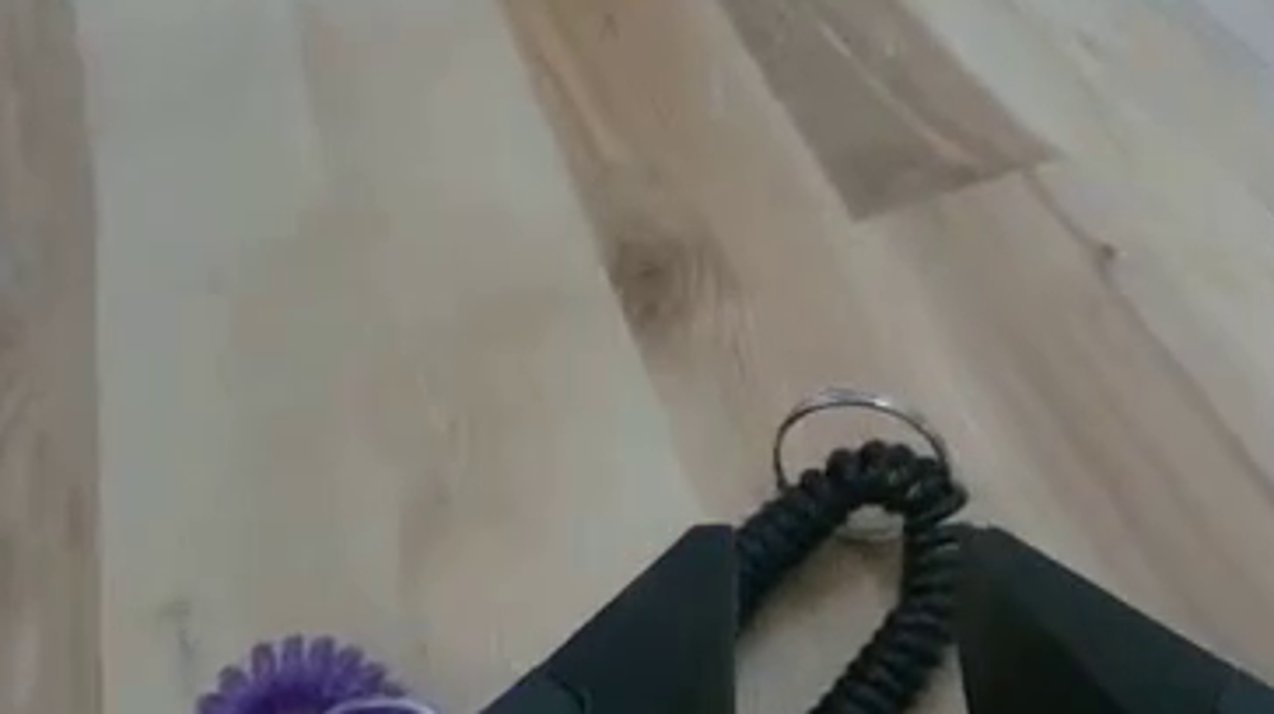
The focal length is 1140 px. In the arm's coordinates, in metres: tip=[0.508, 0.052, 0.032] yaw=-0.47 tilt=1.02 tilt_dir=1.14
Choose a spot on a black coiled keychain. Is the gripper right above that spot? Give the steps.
Black coiled keychain: at (873, 593)
Going straight down, the gripper lands at: (850, 709)
Error right in the image ≈ 0.004 m
Error up in the image ≈ 0.019 m
Image right, in the arm's axes = (cos(yaw), sin(yaw)) = (cos(-0.47), sin(-0.47)) = (0.892, -0.453)
Image up, in the arm's axes = (-sin(yaw), cos(yaw)) = (0.453, 0.892)
Move = error right * image right + error up * image up = 0.004 * (0.892, -0.453) + 0.019 * (0.453, 0.892) = (0.012, 0.015) m
Target = tip + move = (0.508, 0.052) + (0.012, 0.015) = (0.520, 0.067) m
Distance to move = sqrt(0.012^2 + 0.015^2) = 0.019 m
Lined up (within 0.02 m)? 0.019 < 0.02, so yes
